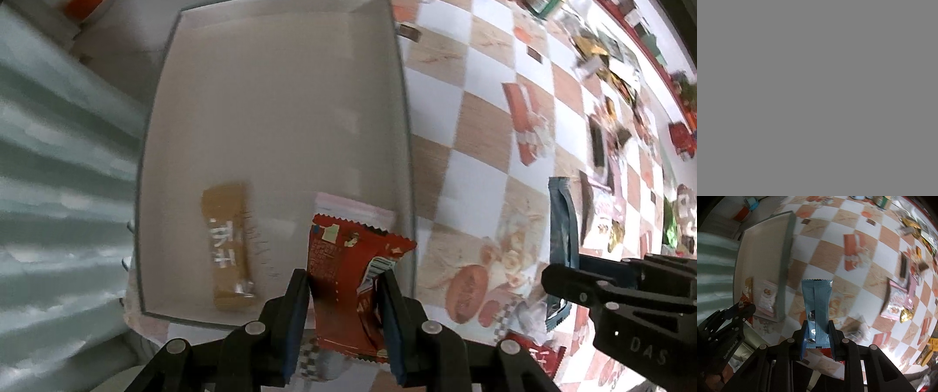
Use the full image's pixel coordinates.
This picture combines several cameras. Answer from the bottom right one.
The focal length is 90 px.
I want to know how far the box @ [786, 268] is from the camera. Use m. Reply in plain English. The box @ [786, 268] has a depth from the camera of 0.24 metres.
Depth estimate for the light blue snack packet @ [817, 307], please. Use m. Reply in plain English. The distance from the camera to the light blue snack packet @ [817, 307] is 0.10 metres.
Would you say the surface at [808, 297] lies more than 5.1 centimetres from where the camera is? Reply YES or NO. YES.
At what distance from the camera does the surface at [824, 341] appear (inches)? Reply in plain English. The camera is separated from the surface at [824, 341] by 4 inches.
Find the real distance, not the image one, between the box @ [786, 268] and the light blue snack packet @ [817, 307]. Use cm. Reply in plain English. The straight-line distance between the box @ [786, 268] and the light blue snack packet @ [817, 307] is 19 centimetres.
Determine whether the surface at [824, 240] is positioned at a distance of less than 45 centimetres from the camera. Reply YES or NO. YES.
